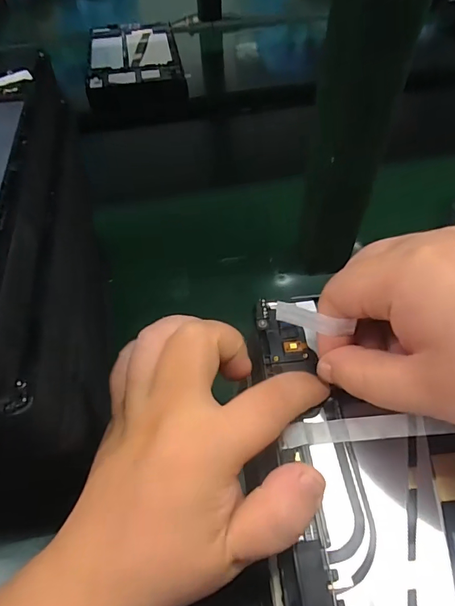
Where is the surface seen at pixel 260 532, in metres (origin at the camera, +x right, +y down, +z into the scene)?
(0.012, 0.081, 0.144)

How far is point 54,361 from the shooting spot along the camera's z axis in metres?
0.178

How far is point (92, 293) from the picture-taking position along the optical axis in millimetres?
257

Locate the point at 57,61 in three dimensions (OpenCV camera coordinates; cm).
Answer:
(-43.8, -62.1, 104.8)

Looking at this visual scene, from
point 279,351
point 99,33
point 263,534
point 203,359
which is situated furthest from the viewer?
point 99,33

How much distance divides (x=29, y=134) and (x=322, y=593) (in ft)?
0.798

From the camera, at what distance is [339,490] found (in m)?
0.162

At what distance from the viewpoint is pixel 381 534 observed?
0.154 m

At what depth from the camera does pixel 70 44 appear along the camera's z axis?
1.044m

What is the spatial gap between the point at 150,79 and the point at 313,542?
662 millimetres

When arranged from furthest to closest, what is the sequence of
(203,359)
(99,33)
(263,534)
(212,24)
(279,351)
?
1. (212,24)
2. (99,33)
3. (279,351)
4. (203,359)
5. (263,534)

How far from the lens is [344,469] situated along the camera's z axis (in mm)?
168

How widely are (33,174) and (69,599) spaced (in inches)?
7.41

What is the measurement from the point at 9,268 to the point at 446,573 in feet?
0.657

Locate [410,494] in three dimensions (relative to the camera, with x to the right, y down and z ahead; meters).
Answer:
(0.073, 0.076, 0.161)

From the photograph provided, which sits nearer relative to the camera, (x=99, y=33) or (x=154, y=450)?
(x=154, y=450)

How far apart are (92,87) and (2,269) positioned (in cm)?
56.2

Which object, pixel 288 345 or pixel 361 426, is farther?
pixel 288 345

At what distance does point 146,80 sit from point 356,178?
1.522ft

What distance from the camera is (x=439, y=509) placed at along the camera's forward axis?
6.22 inches

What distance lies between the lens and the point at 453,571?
14.7 centimetres

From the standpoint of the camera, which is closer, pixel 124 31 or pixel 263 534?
pixel 263 534

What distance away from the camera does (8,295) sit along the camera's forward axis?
158 mm
